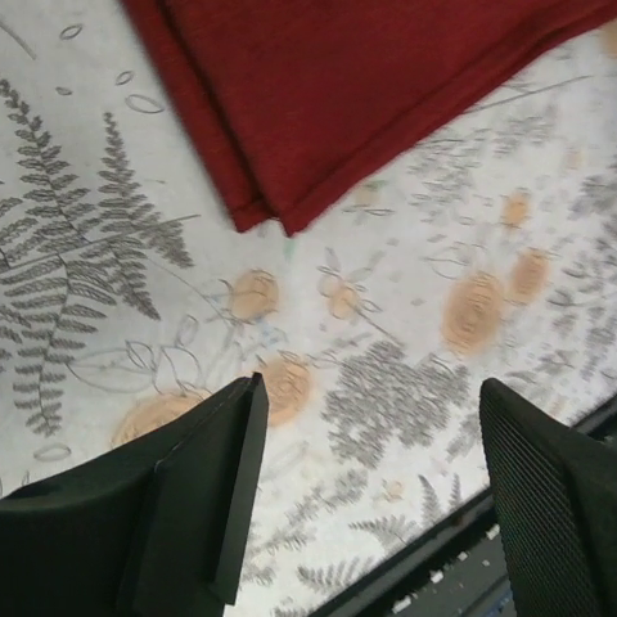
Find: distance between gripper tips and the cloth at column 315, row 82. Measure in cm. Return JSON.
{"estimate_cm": 9.8}
